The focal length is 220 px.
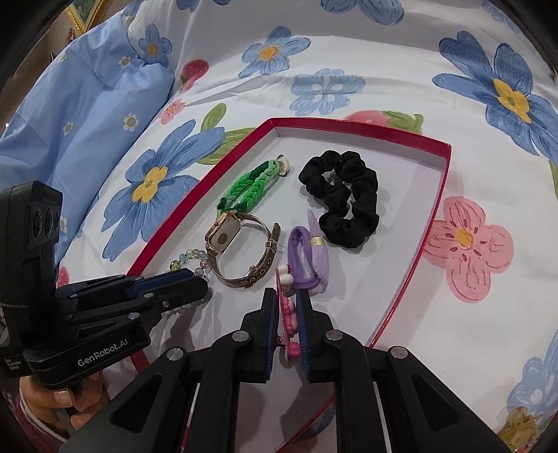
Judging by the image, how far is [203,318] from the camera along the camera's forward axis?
0.155 meters

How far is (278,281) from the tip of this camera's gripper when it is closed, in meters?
0.012

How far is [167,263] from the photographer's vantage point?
20.2 cm

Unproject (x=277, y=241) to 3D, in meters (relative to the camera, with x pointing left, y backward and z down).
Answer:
(0.004, -0.166, 0.002)

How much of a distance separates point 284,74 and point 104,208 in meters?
0.431

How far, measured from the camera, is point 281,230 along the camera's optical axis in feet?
0.568

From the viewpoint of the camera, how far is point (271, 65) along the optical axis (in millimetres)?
286

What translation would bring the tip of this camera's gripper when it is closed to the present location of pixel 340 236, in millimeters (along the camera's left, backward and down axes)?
(-36, -8, -38)

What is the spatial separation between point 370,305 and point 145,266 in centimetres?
21.7

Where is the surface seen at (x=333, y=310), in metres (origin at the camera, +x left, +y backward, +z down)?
(-0.031, -0.125, 0.044)

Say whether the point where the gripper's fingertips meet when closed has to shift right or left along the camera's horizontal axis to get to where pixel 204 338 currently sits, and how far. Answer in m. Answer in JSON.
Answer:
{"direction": "left", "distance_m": 0.062}

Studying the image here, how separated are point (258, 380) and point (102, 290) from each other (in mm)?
142

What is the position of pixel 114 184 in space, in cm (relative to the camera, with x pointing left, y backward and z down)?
(38.0, -36.1, -12.4)

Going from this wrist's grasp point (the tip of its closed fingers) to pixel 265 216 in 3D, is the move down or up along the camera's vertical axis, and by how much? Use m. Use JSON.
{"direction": "up", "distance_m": 0.056}

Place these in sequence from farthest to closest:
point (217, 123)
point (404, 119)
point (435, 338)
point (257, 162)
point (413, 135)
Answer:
point (217, 123)
point (257, 162)
point (404, 119)
point (413, 135)
point (435, 338)

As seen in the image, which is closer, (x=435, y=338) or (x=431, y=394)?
(x=431, y=394)

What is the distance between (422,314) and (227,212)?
6.63 inches

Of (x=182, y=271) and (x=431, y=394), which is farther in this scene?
(x=182, y=271)

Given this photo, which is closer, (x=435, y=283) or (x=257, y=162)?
(x=435, y=283)

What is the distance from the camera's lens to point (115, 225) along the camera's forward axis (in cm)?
28.4

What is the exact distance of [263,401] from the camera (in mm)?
102

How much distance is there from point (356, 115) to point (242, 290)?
0.217 meters

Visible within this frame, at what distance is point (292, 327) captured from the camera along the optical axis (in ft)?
0.381

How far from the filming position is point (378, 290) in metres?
0.120

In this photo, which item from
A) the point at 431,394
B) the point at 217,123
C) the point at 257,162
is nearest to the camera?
the point at 431,394

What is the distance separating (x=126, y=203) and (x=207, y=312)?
28.6cm

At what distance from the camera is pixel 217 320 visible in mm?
151
